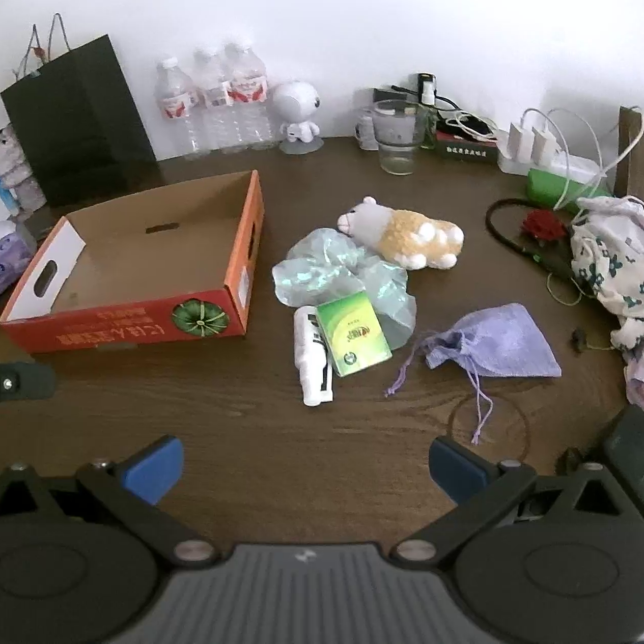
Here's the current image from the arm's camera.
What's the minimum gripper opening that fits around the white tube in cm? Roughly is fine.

3

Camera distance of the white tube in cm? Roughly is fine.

33

